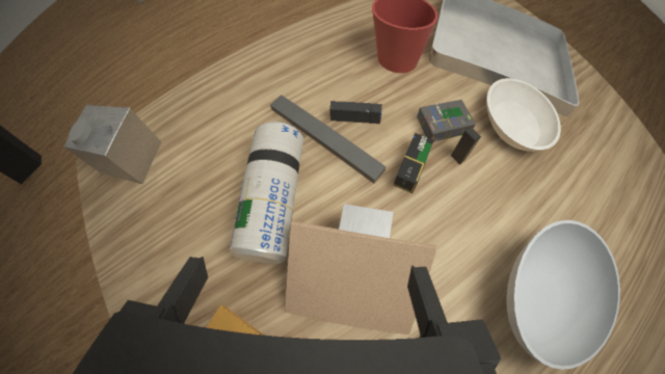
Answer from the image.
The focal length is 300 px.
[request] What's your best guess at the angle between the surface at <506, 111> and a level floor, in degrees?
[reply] 0°
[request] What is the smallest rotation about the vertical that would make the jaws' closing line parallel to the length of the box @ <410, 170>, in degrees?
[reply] 65°
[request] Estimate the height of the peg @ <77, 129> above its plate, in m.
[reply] 0.01 meters
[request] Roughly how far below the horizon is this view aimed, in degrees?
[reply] 67°
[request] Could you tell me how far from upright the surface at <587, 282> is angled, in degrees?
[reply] 36°
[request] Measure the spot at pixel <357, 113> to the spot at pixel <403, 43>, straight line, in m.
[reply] 0.10 meters
